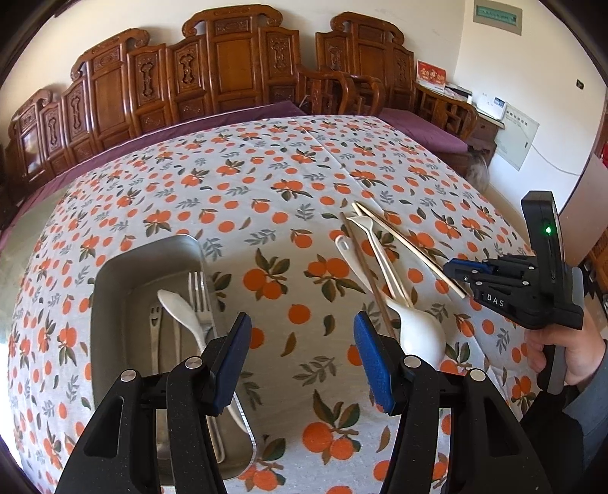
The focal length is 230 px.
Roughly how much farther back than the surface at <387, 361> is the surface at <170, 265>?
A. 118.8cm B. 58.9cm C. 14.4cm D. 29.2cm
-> C. 14.4cm
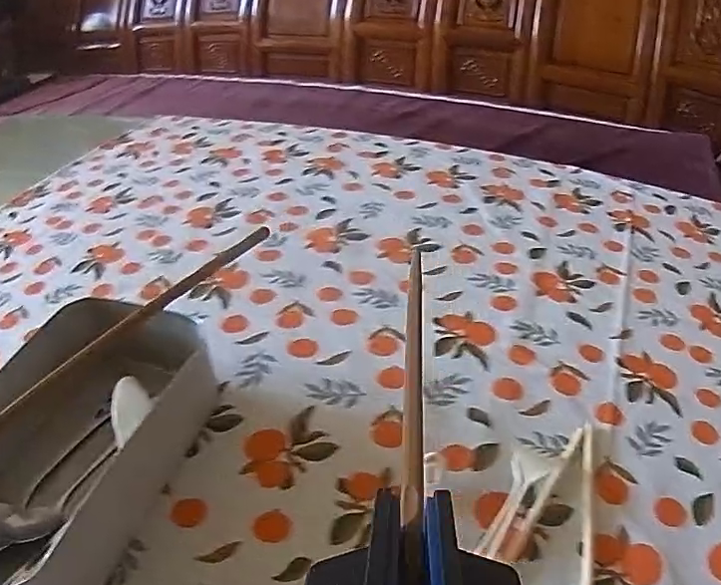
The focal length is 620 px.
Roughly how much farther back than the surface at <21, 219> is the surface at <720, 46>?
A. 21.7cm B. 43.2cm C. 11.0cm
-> B. 43.2cm
